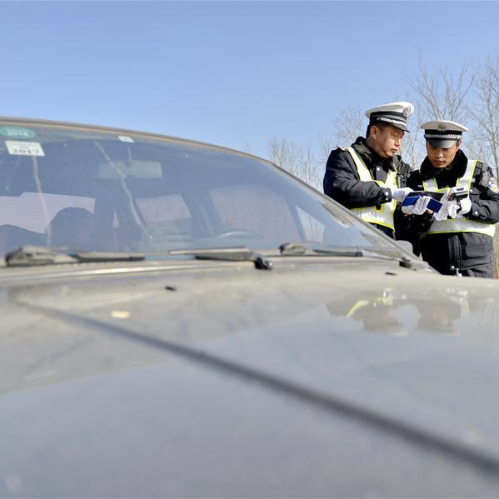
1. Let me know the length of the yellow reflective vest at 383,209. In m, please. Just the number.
0.51
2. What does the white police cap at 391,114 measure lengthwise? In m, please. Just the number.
0.26
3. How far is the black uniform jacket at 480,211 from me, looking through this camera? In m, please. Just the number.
4.40
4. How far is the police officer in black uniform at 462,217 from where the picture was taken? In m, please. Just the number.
4.44
